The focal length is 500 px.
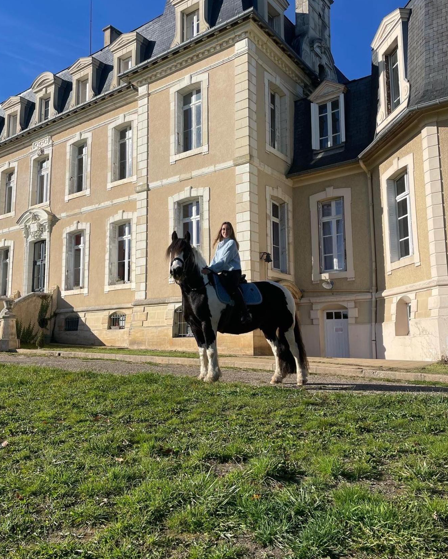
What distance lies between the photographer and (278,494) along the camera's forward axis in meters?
2.99

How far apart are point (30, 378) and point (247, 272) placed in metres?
8.16

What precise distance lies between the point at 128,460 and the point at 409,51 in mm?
13955

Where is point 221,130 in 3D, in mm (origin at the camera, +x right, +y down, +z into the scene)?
(-91, -4727, 15753)

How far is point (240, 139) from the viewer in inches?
593

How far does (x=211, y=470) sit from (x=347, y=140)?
14.4 metres

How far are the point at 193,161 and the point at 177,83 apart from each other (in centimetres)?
307

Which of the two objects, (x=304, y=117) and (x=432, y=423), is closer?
(x=432, y=423)

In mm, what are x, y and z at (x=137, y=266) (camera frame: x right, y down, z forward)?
(-2983, -455, 17251)

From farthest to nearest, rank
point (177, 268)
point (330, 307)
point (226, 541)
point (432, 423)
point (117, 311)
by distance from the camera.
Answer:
point (117, 311) → point (330, 307) → point (177, 268) → point (432, 423) → point (226, 541)

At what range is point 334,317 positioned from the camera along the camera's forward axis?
1568 centimetres

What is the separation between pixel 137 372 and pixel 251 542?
5912mm

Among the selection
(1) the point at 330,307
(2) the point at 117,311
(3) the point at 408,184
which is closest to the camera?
(3) the point at 408,184

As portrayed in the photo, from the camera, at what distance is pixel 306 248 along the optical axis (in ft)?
53.3

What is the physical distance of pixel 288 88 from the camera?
56.8ft

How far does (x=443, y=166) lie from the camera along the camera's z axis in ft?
39.1

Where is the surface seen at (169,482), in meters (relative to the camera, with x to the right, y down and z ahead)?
(-0.35, 1.29, 3.19)

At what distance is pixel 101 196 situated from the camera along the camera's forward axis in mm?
19760

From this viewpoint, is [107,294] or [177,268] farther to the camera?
[107,294]

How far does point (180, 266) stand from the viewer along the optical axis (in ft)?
21.1

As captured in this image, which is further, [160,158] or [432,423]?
[160,158]

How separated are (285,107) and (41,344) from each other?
1247 cm

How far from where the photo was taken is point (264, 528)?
2.61m
